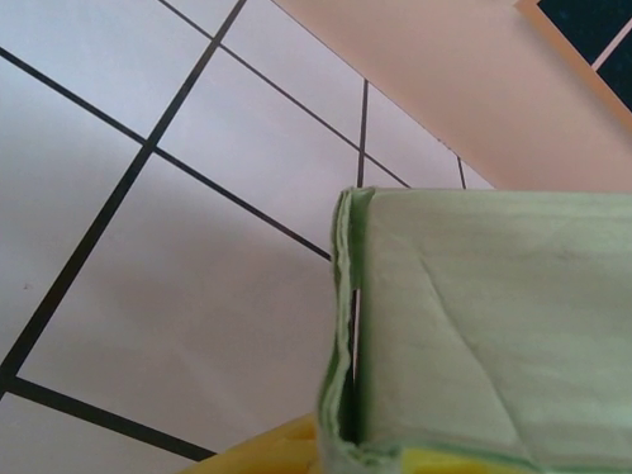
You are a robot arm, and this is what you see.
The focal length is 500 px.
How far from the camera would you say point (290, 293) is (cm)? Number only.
19.2
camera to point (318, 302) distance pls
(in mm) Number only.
199
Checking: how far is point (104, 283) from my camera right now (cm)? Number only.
14.6
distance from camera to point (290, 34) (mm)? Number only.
331
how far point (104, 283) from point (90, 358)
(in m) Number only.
0.023
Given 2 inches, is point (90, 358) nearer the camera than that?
no
